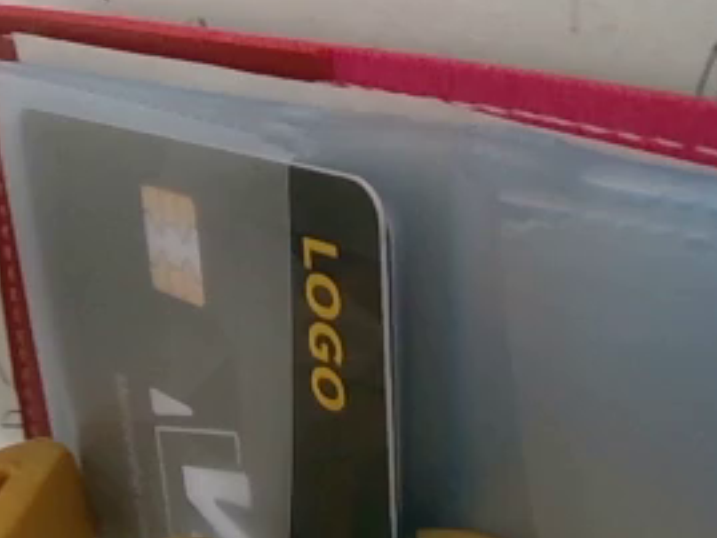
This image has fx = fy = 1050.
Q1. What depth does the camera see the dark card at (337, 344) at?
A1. 3.6 in.

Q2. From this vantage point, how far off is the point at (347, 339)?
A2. 3.6 in.

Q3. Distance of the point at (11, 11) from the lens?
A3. 5.1 in.

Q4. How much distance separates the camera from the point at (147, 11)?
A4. 4.6 in.

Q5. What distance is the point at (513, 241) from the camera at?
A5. 3.2 in.

